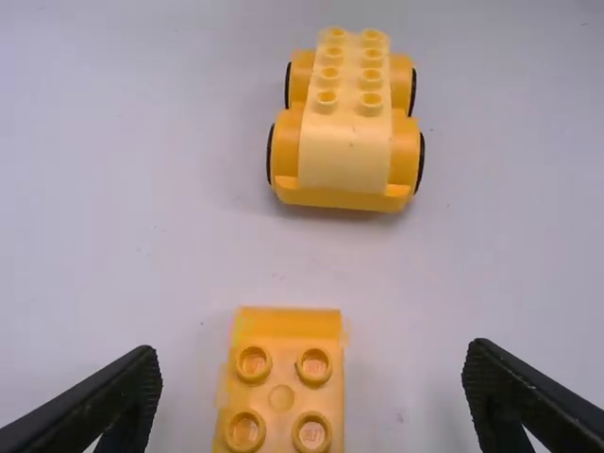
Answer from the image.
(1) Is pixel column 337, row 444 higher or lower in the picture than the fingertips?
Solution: Lower.
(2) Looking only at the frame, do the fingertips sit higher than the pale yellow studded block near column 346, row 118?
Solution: No.
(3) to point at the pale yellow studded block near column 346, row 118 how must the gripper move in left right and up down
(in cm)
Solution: Right by 1.2 cm / up by 5.1 cm.
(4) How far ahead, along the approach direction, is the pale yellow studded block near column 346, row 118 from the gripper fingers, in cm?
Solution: 6.3 cm.
